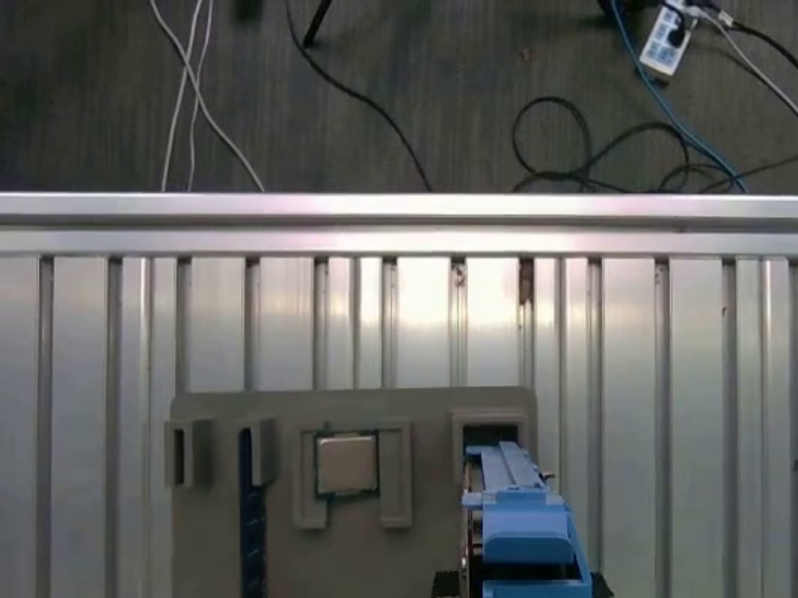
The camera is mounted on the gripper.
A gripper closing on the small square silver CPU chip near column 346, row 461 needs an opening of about 0.032 m.
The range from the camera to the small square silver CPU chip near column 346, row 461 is 0.330 m.
